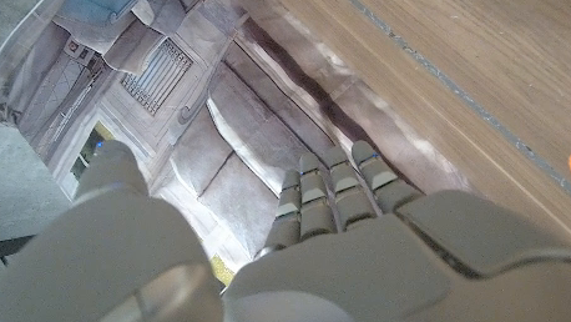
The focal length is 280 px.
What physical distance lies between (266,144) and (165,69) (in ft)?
1.303

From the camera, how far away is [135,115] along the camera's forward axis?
0.811 m

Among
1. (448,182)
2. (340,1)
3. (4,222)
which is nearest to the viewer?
(340,1)

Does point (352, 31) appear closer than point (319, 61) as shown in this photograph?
Yes

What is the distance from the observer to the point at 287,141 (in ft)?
2.038

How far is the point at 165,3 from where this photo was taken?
31.69 inches

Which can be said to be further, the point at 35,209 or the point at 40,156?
the point at 35,209

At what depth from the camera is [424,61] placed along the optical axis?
348mm

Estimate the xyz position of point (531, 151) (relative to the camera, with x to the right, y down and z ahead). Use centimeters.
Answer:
(27.2, -0.9, 30.3)

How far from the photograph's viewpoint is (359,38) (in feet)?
1.508

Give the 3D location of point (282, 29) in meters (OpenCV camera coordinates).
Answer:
(-0.007, -0.290, 0.679)

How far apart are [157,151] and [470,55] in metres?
0.758

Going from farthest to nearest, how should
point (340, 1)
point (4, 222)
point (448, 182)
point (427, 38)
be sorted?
point (4, 222) → point (448, 182) → point (340, 1) → point (427, 38)

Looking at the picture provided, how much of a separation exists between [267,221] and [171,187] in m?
0.255

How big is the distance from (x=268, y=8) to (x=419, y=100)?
0.438 m

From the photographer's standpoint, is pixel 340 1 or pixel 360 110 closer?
pixel 340 1

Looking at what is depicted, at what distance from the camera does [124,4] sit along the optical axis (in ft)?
2.822

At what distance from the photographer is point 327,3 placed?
0.459 m

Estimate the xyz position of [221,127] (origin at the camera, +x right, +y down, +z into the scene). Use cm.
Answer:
(-14.9, -7.0, 65.2)

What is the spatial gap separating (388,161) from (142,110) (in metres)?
0.680

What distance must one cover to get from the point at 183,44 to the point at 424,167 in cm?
68.6

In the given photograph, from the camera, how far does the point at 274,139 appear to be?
0.624 meters

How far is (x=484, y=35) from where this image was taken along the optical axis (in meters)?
0.234
